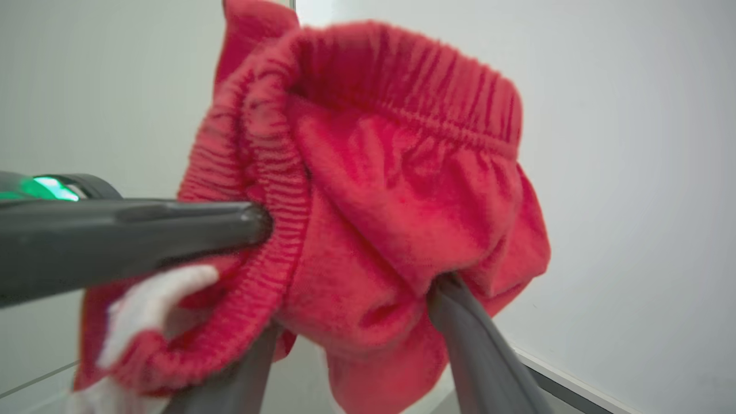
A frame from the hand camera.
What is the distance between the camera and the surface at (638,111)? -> roughly 0.410 m
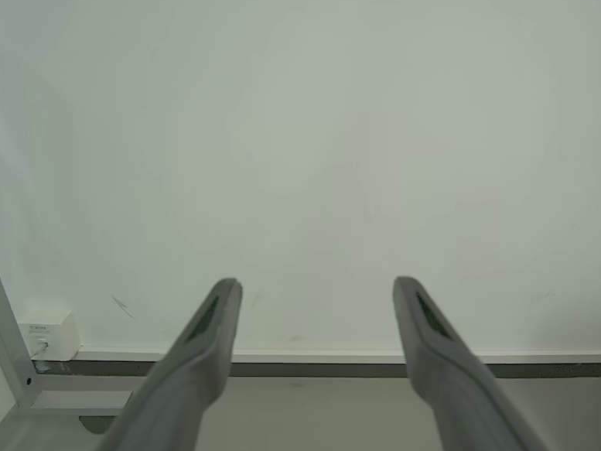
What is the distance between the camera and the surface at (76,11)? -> roughly 0.560 m
